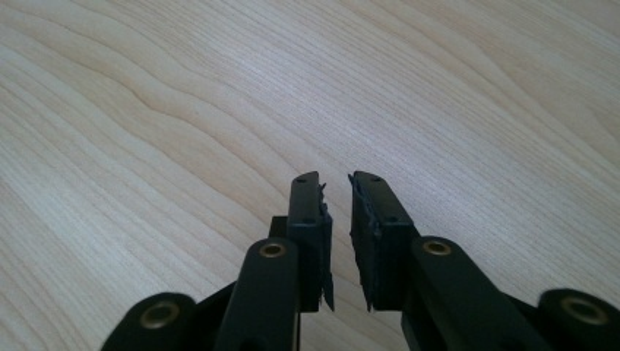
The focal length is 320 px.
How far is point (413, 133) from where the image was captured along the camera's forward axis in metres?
0.150

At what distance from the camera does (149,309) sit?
0.188ft

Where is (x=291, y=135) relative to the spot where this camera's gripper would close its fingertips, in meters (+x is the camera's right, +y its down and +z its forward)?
(-0.017, -0.025, 0.038)

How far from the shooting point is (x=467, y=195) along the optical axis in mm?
141

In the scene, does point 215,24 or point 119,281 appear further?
point 215,24

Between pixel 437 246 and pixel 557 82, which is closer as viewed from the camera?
pixel 437 246

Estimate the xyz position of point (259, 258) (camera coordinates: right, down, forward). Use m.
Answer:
(-0.011, 0.018, 0.067)

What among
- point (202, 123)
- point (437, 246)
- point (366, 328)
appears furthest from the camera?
point (202, 123)

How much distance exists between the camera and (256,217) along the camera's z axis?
0.140m

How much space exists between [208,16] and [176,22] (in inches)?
0.70

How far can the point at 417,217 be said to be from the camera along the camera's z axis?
139 mm

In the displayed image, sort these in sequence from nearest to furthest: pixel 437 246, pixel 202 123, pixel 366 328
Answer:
pixel 437 246 < pixel 366 328 < pixel 202 123

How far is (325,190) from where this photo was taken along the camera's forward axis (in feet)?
0.470

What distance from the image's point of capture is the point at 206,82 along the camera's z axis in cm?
16.0

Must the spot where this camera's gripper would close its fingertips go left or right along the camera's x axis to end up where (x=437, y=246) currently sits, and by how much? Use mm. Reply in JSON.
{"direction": "right", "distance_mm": 20}

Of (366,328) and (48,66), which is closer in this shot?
(366,328)

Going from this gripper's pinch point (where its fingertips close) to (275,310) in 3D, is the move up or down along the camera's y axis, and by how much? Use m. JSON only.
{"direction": "down", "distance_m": 0.016}

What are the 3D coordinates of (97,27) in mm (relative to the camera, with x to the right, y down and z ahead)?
(-116, -81, 172)

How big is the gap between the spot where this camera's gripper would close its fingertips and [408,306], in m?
0.048

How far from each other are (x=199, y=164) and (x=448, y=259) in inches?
4.60

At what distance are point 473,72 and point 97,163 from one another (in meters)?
0.188

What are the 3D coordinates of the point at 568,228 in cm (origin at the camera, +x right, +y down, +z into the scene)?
(11.1, 2.3, 13.6)

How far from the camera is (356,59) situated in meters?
0.162

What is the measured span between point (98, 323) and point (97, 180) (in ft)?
0.205

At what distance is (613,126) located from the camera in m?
0.148

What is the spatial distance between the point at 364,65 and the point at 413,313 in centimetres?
12.5

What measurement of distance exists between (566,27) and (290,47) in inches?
5.67
